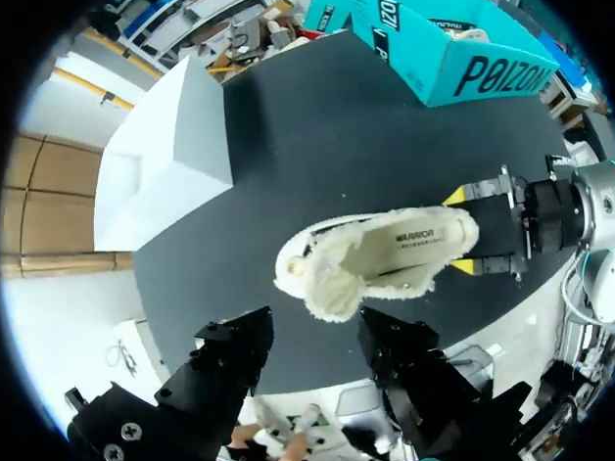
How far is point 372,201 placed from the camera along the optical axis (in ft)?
0.909

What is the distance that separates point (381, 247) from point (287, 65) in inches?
16.42

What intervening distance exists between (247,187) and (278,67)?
11.43 inches

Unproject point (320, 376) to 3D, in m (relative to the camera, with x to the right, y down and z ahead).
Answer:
(0.018, 0.238, 0.276)

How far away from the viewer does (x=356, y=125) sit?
290 millimetres

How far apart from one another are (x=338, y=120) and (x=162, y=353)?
68.6cm

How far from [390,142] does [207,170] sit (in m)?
0.277

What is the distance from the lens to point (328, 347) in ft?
0.910

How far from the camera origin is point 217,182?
30.7 cm

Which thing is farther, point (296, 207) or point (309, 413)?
point (309, 413)

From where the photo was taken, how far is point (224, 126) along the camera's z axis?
1.172 feet

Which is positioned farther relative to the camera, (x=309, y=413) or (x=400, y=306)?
(x=309, y=413)

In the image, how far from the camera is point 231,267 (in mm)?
330

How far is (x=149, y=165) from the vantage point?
22.0 centimetres

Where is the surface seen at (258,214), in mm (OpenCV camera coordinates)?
(-79, -25, 323)

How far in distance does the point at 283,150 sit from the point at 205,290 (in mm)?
287

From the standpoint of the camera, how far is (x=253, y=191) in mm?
329

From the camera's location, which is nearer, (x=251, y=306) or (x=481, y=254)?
(x=481, y=254)

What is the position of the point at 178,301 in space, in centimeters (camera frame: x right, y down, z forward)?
(-28.0, 15.0, 36.4)

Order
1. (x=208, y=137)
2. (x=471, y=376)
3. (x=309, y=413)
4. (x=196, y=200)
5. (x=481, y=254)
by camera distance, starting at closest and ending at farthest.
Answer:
(x=481, y=254) < (x=208, y=137) < (x=196, y=200) < (x=471, y=376) < (x=309, y=413)

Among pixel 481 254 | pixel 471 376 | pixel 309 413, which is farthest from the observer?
pixel 309 413

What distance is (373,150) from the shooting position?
0.922 ft

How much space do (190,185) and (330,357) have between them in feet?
1.126
